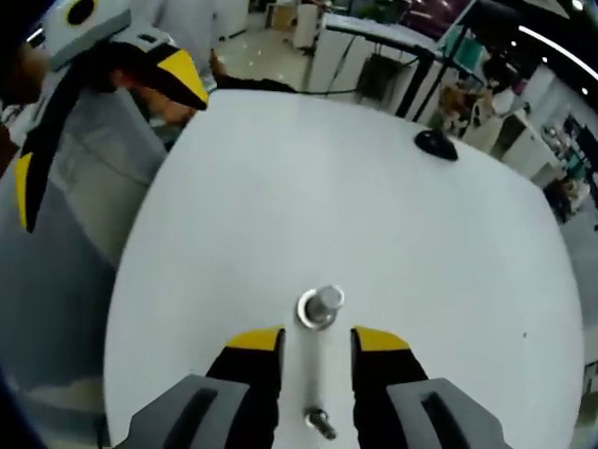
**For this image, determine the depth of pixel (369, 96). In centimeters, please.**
174 centimetres.

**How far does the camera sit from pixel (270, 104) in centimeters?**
37 centimetres.

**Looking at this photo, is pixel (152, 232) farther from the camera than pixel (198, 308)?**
Yes.

